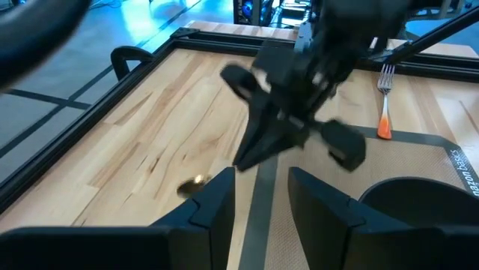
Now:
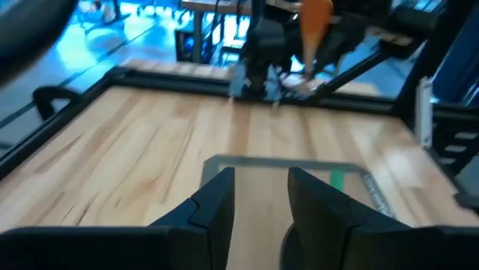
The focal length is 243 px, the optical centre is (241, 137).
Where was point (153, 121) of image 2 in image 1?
[216, 82]
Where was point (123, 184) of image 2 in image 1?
[189, 139]
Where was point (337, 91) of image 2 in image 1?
[422, 52]
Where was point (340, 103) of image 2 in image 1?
[425, 67]
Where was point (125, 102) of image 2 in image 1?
[189, 63]
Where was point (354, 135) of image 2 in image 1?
[441, 104]
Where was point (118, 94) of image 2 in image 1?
[182, 56]
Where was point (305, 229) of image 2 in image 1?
on the gripper
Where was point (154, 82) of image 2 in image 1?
[216, 43]
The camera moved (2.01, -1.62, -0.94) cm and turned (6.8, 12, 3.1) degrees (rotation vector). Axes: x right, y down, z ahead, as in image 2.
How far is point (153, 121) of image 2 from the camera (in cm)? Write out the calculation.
Match in image 1: (216, 82)
Lens distortion: small
Corrected for the turn = (216, 82) rotated by (-6.8, -12, -3.1) degrees = (161, 113)
Shift in x = 161 - 153 = 8 px, too small to triangulate
Depth ~ 50.9 cm
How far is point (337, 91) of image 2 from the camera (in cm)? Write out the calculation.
Match in image 1: (422, 52)
Lens distortion: small
Corrected for the turn = (422, 52) rotated by (-6.8, -12, -3.1) degrees = (345, 84)
Shift in x = 345 - 337 = 8 px, too small to triangulate
Depth ~ 65.6 cm
